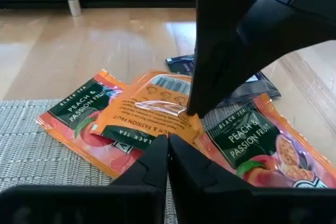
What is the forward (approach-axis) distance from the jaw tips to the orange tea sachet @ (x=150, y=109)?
About 36 mm.
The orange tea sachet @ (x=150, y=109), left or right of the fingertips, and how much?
9 mm left.
